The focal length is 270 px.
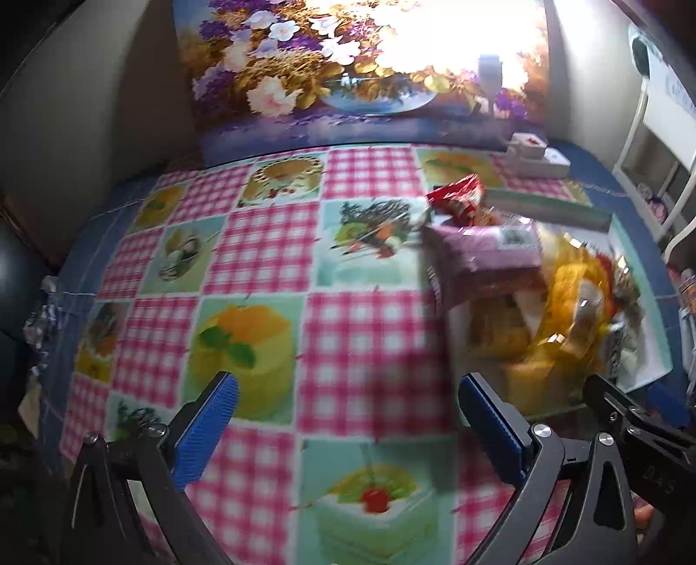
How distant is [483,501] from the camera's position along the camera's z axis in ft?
0.442

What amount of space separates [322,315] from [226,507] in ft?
0.628

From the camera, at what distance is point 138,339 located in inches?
9.45

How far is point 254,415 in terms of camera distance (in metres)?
0.193

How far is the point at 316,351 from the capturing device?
0.215 metres

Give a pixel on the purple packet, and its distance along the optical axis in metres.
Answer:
[478, 256], 0.154 metres

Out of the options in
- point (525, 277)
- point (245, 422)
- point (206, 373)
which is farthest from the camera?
point (206, 373)

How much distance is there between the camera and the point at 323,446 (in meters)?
0.177

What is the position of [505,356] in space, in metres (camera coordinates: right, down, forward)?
(0.119, 0.044, 0.172)

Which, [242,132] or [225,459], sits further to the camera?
[242,132]

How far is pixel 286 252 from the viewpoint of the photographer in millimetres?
271

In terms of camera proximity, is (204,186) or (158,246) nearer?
(158,246)

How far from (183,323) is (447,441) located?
27.0cm

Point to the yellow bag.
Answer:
[570,296]

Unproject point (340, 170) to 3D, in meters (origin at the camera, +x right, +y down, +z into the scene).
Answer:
(-0.009, -0.173, 0.332)

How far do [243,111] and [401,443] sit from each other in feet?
1.575

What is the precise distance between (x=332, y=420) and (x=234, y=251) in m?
0.210

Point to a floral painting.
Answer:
[348, 65]

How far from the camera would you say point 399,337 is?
213 mm

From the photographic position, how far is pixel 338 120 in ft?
1.110
